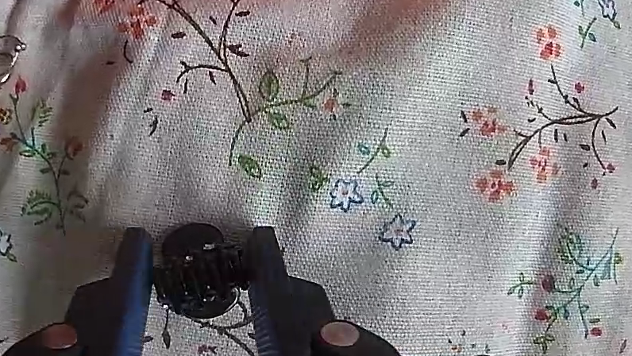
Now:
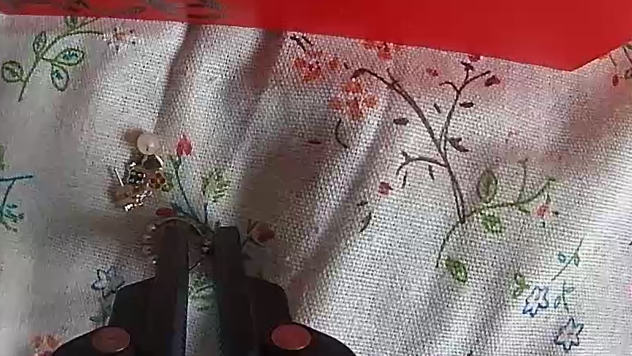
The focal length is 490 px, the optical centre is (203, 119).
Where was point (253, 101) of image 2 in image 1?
[66, 37]
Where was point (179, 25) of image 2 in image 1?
out of view
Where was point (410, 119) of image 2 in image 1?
[187, 32]
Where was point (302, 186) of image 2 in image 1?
[103, 102]
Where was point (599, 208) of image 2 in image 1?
[403, 97]
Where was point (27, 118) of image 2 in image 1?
out of view
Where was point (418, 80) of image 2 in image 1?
out of view
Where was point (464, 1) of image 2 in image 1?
out of view
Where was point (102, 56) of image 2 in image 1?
out of view
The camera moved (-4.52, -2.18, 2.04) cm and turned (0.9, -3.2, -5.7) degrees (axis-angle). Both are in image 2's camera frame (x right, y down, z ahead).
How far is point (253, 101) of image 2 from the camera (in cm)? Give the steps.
Same point in image 1: (66, 37)
Lens distortion: small
Corrected for the turn = (66, 37) rotated by (-0.9, 3.2, 5.7) degrees = (104, 34)
Shift in x = 104 − 253 = -149 px
Pixels from centre = 104 − 203 = -99 px
Depth = (focal length × move right − pixels from centre × move ahead) ÷ shift = (490 × (-4.52) − (-99) × 2.04) ÷ (-149) = (-2214.8 − (-201.96)) ÷ (-149) = -2012.84 ÷ (-149) = 13.5 cm
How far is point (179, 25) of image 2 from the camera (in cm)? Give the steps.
Same point in image 1: out of view, so can't triangulate
Depth ≈ 13.9 cm
